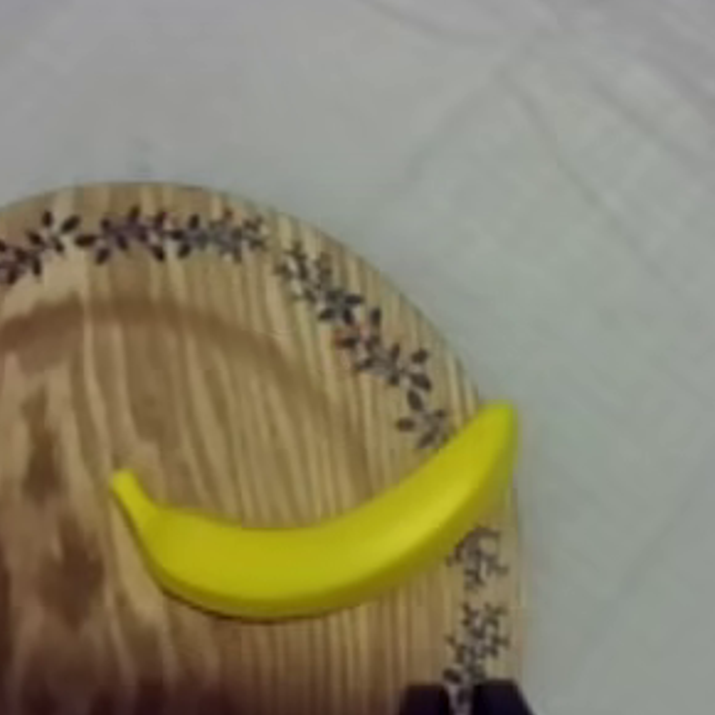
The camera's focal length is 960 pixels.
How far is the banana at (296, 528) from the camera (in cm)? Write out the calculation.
Actual span ≈ 13.8 cm
Edges: (143, 556), (505, 491)
Apparent span = sqrt((505 - 143)^2 + (556 - 491)^2) = 368 px
Distance from the camera = focal length * actual span / apparent span = 960 * 13.8 / 368 = 36.0 cm
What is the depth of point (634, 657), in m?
0.374
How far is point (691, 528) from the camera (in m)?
0.387
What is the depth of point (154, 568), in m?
0.348
